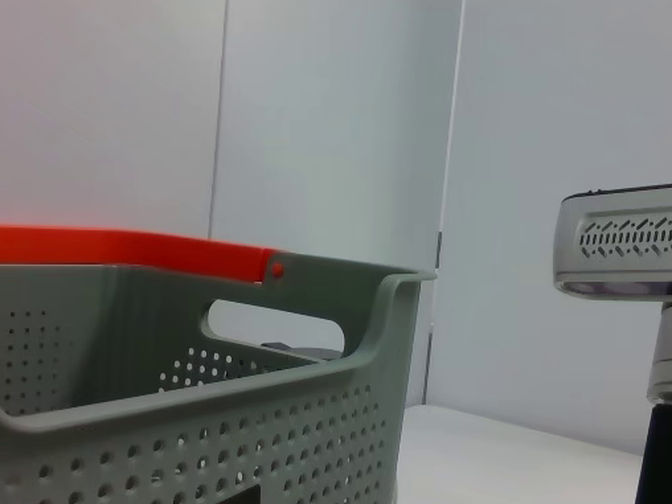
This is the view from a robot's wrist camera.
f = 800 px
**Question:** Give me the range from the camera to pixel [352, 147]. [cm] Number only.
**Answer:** 78.6

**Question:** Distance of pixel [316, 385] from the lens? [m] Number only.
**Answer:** 0.333

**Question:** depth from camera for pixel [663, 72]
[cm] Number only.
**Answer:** 83.2

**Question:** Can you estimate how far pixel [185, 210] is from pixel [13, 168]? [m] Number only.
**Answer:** 0.146

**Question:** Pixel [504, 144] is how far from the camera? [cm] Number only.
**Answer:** 92.0

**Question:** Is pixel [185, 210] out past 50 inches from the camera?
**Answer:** No

